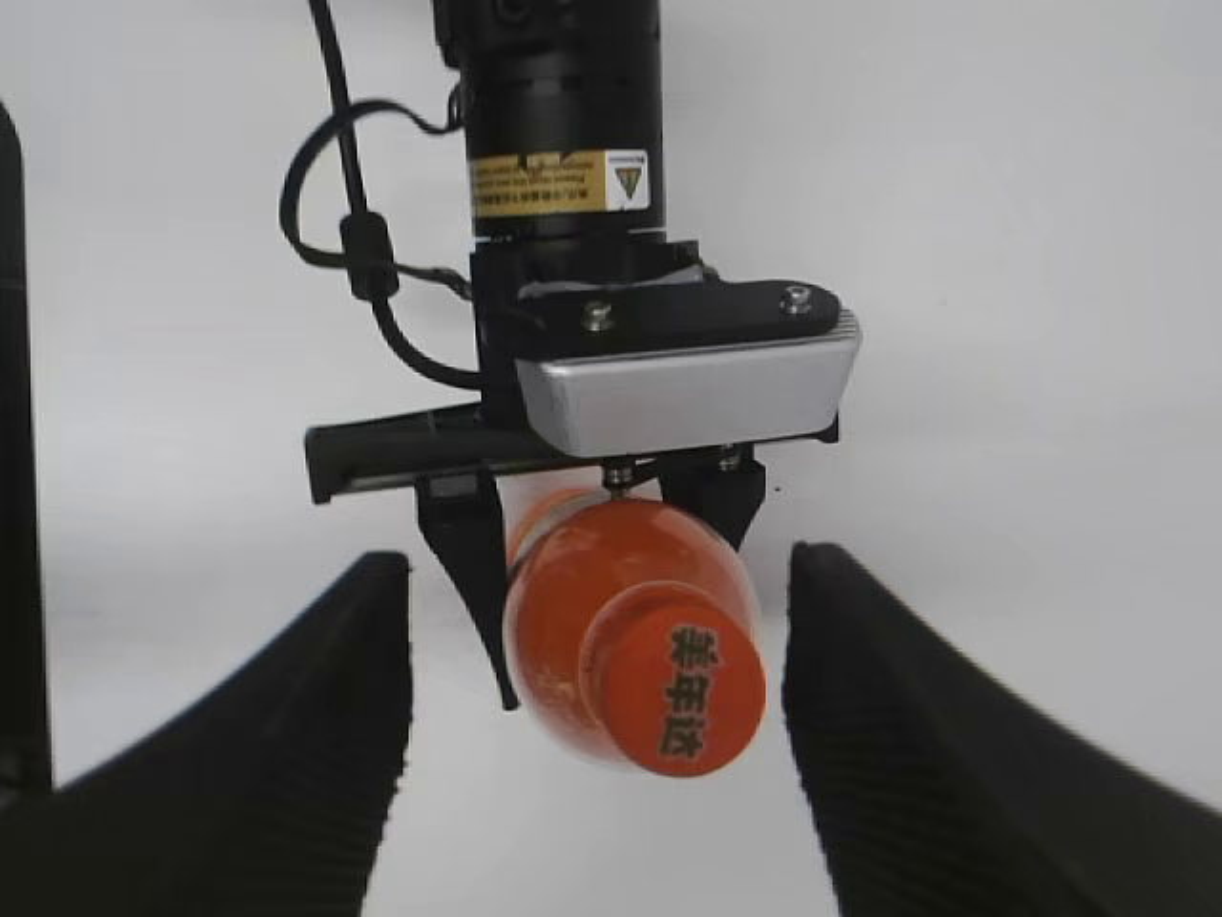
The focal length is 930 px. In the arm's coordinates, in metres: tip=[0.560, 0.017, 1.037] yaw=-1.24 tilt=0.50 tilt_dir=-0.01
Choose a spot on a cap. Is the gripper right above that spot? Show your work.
Cap: pixel (673, 669)
Going straight down, the gripper lands at: (516, 548)
Error right in the picture: about 0.019 m
Error up in the picture: about -0.014 m
Picture right, in the arm's axes = (cos(yaw), sin(yaw)) = (cos(-1.24), sin(-1.24)) = (0.325, -0.946)
Picture up, in the arm's axes = (-sin(yaw), cos(yaw)) = (0.946, 0.325)
Move = error right * picture right + error up * picture up = 0.019 * (0.325, -0.946) + (-0.014) * (0.946, 0.325) = (-0.007, -0.023) m
Target = tip + move = (0.560, 0.017) + (-0.007, -0.023) = (0.553, -0.006) m
Distance to move = sqrt((-0.007)^2 + (-0.023)^2) = 0.024 m
Lined up (within 0.02 m)? 0.024 >= 0.02, so no
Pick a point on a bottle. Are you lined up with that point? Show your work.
Bottle: pixel (634, 610)
Going straight down, the gripper lands at: (516, 548)
Error right in the picture: about 0.014 m
Error up in the picture: about -0.005 m
Picture right, in the arm's axes = (cos(yaw), sin(yaw)) = (cos(-1.24), sin(-1.24)) = (0.325, -0.946)
Picture up, in the arm's axes = (-sin(yaw), cos(yaw)) = (0.946, 0.325)
Move = error right * picture right + error up * picture up = 0.014 * (0.325, -0.946) + (-0.005) * (0.946, 0.325) = (0.000, -0.015) m
Target = tip + move = (0.560, 0.017) + (0.000, -0.015) = (0.560, 0.002) m
Distance to move = sqrt(0.000^2 + (-0.015)^2) = 0.015 m
Lined up (within 0.02 m)? 0.015 < 0.02, so yes
